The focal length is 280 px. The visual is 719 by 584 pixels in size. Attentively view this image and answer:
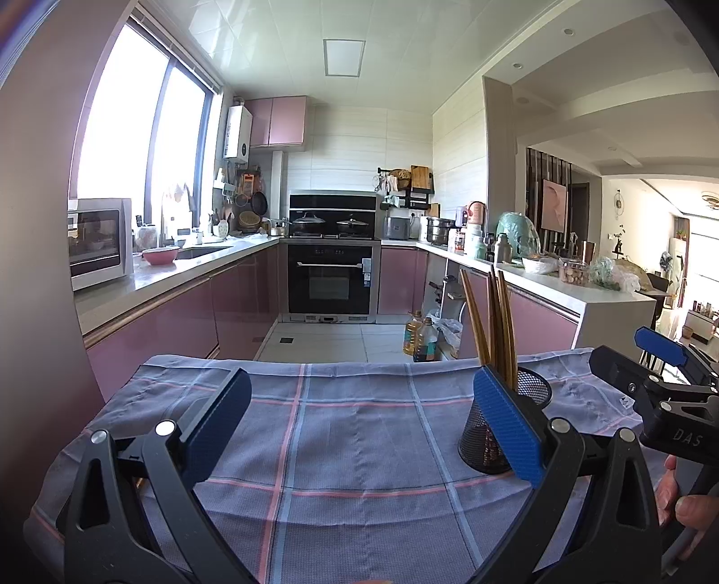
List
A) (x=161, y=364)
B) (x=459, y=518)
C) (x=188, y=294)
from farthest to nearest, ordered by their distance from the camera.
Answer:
1. (x=188, y=294)
2. (x=161, y=364)
3. (x=459, y=518)

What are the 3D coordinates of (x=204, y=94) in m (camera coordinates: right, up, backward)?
(-1.408, 1.750, -1.689)

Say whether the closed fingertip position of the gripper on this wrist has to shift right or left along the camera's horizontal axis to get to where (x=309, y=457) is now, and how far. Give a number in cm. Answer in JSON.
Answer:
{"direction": "left", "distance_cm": 5.7}

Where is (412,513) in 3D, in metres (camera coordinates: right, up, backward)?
(0.047, -0.205, -0.191)

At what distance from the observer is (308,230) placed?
8.403 ft

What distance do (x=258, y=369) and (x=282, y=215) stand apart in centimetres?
267.1

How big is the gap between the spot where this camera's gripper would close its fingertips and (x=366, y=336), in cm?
225.9

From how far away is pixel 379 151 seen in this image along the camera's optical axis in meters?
2.787

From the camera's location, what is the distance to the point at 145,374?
0.337 meters

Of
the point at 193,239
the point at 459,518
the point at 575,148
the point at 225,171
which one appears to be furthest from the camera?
the point at 575,148

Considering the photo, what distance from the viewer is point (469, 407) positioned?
352 mm

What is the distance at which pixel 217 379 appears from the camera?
14.21 inches

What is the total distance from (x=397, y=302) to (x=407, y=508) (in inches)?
96.38

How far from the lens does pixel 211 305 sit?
3.423 feet

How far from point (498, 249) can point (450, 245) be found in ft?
2.453

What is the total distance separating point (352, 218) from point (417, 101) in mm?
1479

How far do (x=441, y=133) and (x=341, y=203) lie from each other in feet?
4.367

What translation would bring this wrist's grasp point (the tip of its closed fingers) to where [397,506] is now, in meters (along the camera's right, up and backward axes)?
(0.033, -0.168, -0.069)

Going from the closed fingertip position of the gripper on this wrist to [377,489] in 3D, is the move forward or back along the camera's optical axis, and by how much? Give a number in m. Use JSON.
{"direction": "forward", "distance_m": 0.091}

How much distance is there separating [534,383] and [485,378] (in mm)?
223

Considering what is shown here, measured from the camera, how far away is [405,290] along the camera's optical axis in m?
2.603

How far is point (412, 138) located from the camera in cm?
277.6

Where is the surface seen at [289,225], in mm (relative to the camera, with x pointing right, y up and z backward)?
(-736, 666, -2687)

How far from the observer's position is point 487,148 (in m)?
1.670

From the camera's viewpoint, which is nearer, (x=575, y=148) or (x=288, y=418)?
(x=288, y=418)

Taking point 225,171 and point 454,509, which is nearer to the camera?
point 454,509
